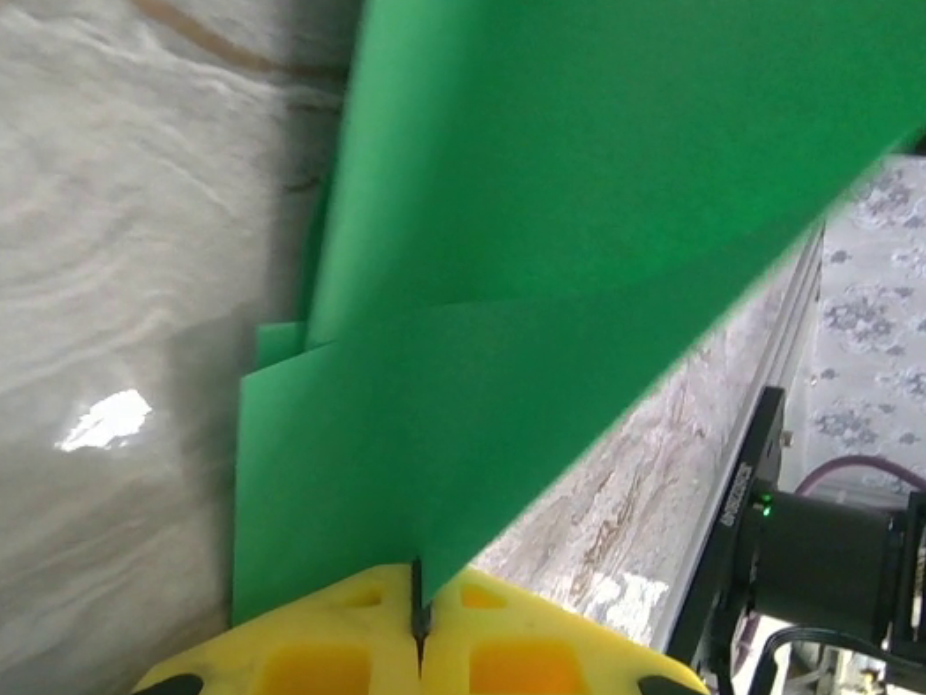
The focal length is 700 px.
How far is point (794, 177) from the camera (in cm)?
7.0
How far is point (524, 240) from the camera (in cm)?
8.1
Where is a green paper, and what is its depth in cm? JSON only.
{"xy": [602, 115], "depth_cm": 7.6}
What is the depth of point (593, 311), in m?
0.077
